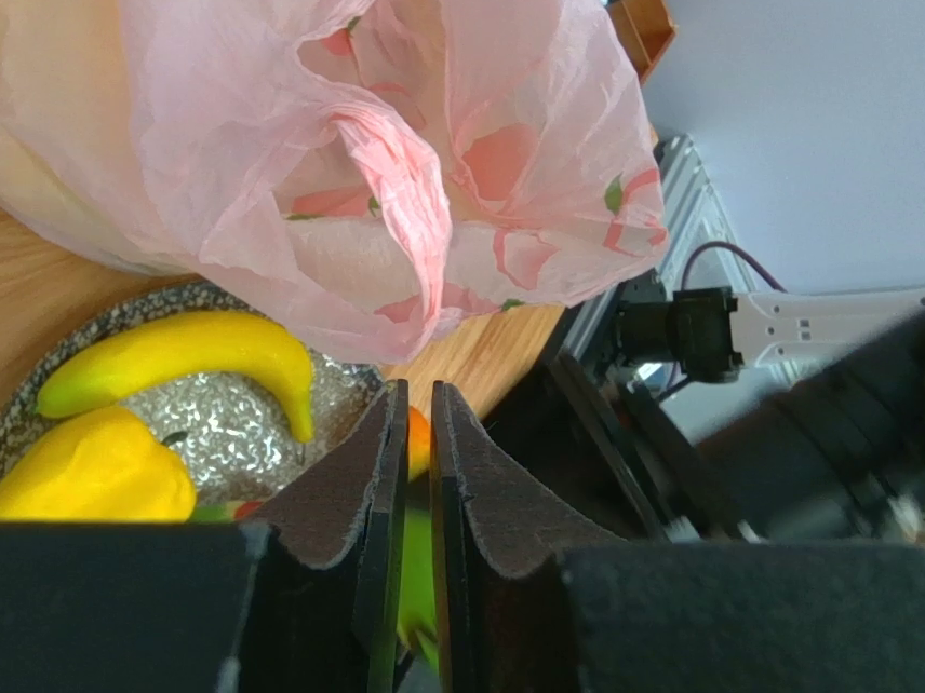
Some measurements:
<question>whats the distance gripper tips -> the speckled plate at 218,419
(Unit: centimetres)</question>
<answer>29.5 cm</answer>
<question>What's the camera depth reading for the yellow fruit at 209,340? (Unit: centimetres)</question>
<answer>37.8 cm</answer>
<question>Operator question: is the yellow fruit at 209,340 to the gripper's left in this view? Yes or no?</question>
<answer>yes</answer>
